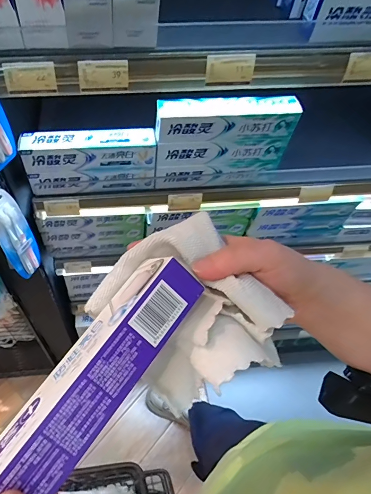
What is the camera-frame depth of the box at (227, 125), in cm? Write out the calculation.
Edge pixels: (156, 119), (302, 113)
Real size across the view ≈ 23.9 cm
Apparent size = √((302 - 156)² + (119 - 113)²) = 146 px
Focal length ≈ 350 px
Depth = focal length × real size / apparent size = 350 × 23.9 / 146 = 57.3 cm
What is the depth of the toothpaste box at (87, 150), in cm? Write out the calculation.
Edge pixels: (18, 152), (156, 147)
Real size across the view ≈ 23.8 cm
Apparent size = √((156 - 18)² + (152 - 147)²) = 138 px
Depth = focal length × real size / apparent size = 350 × 23.8 / 138 = 60.4 cm
